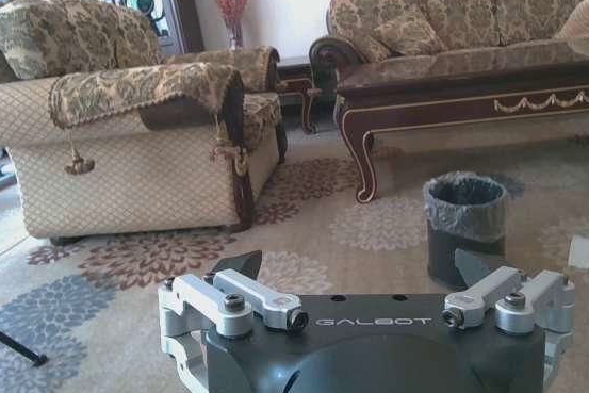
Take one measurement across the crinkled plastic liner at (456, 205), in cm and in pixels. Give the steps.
True size ≈ 20.6 cm
Edge pixels: (425, 203), (505, 209)
Apparent size = √((505 − 425)² + (209 − 203)²) = 80 px
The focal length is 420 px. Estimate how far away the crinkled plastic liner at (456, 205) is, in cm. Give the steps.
Depth = focal length × true size / apparent size = 420 × 20.6 / 80 = 108.2 cm
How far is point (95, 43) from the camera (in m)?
1.728
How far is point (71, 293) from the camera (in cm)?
136.8
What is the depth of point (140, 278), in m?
1.410
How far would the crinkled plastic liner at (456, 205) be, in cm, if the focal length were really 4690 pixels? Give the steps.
Depth = focal length × true size / apparent size = 4690 × 20.6 / 80 = 1207.7 cm
